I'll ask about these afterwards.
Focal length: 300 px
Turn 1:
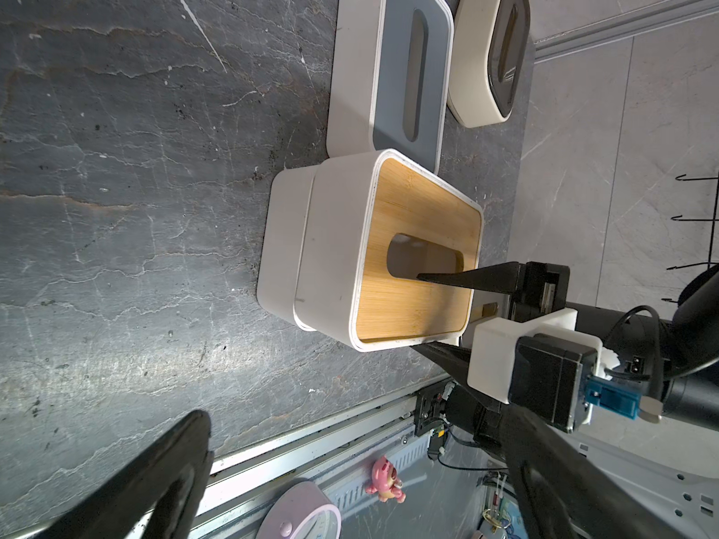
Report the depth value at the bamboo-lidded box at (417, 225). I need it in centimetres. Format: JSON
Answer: {"result_cm": 22.0}
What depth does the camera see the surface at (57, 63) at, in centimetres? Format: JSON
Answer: {"result_cm": 15.8}
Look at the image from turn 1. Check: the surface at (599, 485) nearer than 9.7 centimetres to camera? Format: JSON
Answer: {"result": true}
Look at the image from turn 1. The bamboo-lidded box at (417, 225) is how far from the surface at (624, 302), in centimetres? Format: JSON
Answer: {"result_cm": 66.7}
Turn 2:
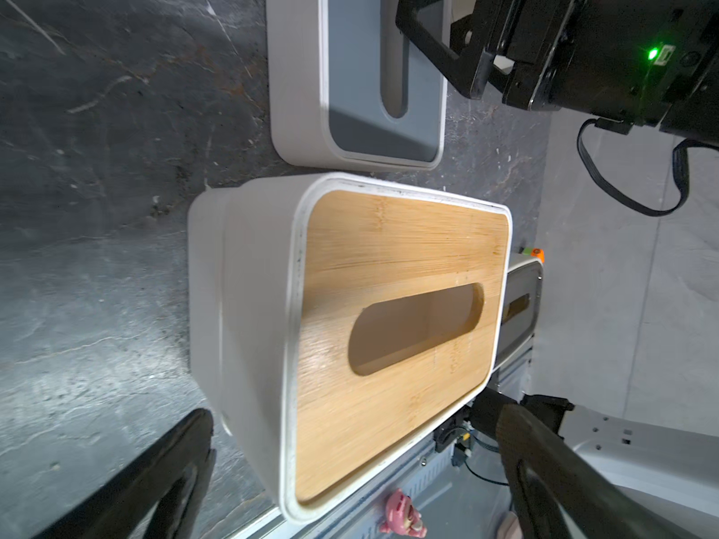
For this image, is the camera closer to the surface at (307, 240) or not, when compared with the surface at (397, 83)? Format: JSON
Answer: {"result": true}
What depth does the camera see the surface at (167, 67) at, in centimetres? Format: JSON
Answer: {"result_cm": 15.6}
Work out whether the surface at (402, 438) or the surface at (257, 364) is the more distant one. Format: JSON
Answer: {"result": "surface at (402, 438)"}
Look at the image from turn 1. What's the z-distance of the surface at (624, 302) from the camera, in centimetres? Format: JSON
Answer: {"result_cm": 63.7}
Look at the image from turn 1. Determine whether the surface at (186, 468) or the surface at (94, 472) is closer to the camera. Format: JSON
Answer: {"result": "surface at (186, 468)"}
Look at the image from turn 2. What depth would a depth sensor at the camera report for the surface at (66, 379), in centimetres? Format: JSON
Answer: {"result_cm": 15.0}
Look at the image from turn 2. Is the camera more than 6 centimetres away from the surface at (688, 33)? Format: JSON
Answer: {"result": true}
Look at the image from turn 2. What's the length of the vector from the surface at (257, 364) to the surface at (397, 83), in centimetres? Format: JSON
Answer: {"result_cm": 18.1}
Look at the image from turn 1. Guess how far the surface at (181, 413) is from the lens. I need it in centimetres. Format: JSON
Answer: {"result_cm": 23.1}
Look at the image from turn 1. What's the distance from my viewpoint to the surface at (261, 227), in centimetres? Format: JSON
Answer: {"result_cm": 25.6}
